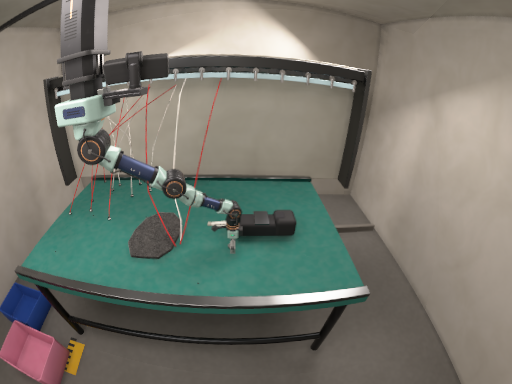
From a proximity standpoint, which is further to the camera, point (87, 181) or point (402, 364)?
point (87, 181)

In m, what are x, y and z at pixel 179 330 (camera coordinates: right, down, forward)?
(-0.551, 0.997, 1.416)

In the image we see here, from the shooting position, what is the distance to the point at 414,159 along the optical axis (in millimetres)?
1855

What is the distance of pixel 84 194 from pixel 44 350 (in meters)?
1.329

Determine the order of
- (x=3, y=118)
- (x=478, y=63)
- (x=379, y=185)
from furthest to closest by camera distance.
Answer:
(x=379, y=185)
(x=3, y=118)
(x=478, y=63)

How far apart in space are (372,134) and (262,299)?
2.502 m

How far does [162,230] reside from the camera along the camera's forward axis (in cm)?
123.3

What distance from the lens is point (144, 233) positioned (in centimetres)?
119.6

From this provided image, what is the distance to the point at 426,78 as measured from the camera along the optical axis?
5.058 feet

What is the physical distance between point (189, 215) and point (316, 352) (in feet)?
4.195

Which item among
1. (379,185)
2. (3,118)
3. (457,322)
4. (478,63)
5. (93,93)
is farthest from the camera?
(379,185)

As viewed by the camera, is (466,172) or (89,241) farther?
(466,172)

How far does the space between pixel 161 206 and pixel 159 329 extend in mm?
909

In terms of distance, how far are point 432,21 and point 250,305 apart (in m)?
2.571

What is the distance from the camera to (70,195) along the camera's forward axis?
252.3 cm

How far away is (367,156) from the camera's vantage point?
274.5cm

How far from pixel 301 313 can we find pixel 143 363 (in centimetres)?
121.9

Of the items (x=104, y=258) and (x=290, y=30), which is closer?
(x=104, y=258)

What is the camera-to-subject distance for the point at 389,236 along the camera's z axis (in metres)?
2.245

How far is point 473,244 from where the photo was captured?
1.130m

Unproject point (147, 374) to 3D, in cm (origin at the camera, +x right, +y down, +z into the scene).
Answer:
(-70.6, 118.8, 107.6)

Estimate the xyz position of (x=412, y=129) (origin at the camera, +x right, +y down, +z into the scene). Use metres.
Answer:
(1.512, -0.604, 1.850)

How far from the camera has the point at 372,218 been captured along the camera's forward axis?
8.598 feet
